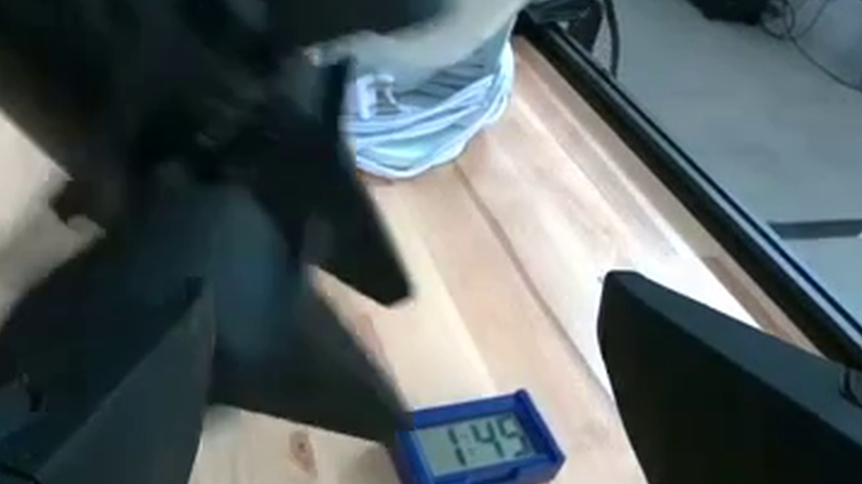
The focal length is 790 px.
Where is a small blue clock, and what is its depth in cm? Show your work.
Location: (477, 451)
Edge pixels: (395, 466), (548, 431)
Span in pixels = √((548 - 395)² + (466 - 431)²) = 157 px
Actual span ≈ 6.3 cm
Distance from the camera = focal length · actual span / span in pixels = 790 · 6.3 / 157 = 31.7 cm
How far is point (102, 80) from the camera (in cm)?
16.5
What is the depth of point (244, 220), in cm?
14.5
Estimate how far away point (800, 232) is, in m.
2.09
